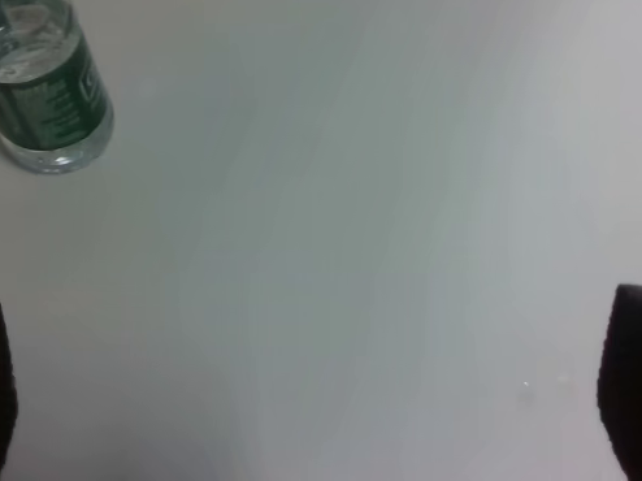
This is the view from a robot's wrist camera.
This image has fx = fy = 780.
1. If the photo were rotated 360 degrees, which side would the bottle at pixel x=3, y=9 end up on, left or right?
left
2. Would a small move of the gripper to the camera's left take it farther from the bottle at pixel x=3, y=9?
no
